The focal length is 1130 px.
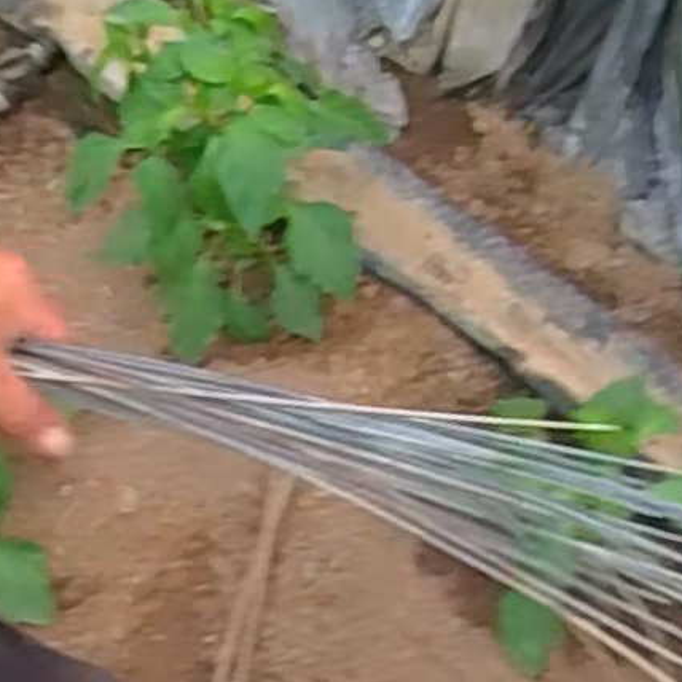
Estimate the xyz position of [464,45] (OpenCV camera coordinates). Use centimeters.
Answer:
(16.0, -37.8, 148.2)

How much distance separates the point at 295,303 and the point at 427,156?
1.029ft

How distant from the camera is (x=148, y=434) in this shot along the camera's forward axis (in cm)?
130.9

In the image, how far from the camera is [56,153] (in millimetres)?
1587

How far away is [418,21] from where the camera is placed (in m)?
1.55

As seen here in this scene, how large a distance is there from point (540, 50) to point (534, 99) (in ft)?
0.20

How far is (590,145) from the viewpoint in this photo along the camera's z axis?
1.45 meters

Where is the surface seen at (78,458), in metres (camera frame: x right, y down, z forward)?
(-0.304, 0.138, 1.327)

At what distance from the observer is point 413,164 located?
4.986 feet

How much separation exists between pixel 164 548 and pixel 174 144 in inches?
18.17

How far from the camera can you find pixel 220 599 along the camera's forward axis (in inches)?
51.82

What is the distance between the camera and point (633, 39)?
4.521 ft

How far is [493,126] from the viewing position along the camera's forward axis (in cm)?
150.9

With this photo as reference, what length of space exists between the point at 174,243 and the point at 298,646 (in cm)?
45.6

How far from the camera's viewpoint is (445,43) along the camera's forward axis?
1507 mm

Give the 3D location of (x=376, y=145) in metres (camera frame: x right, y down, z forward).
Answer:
(0.049, -0.258, 1.535)
